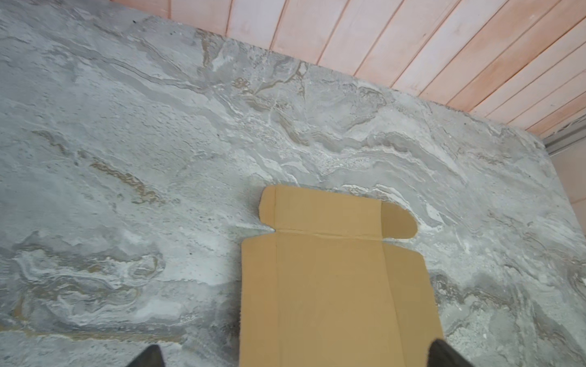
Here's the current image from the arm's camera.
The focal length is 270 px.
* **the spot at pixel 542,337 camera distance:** 37.5 centimeters.
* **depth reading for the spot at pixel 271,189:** 30.2 centimeters.
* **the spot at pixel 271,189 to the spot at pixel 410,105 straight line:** 31.4 centimeters.
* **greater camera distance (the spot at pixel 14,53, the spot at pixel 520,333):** The spot at pixel 520,333.
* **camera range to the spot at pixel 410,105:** 47.5 centimeters.
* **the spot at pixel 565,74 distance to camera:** 48.6 centimeters.
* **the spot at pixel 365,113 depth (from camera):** 42.2 centimeters.
